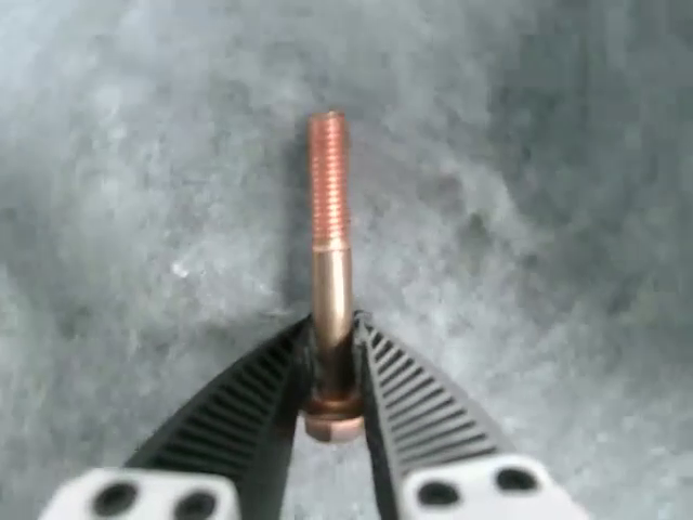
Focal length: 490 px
Of the spot at column 348, row 465 and the copper bolt at column 328, row 237, which has the smaller depth? Tell me briefly. Answer: Pretty sure it's the copper bolt at column 328, row 237.
Estimate the depth separation of the spot at column 274, row 332 relative to the spot at column 460, row 35. Tell me briefly. Answer: 3.0 centimeters more distance.
What is the direct line distance between the copper bolt at column 328, row 237 and the spot at column 679, row 222? Tell me briefly. Answer: 8.3 centimeters
Does the spot at column 641, row 443 appear deeper in the image than the spot at column 679, row 222? Answer: yes
Tell me the distance from the camera to the spot at column 343, row 371. Tell me briefly. Answer: Roughly 12.0 centimeters from the viewpoint.
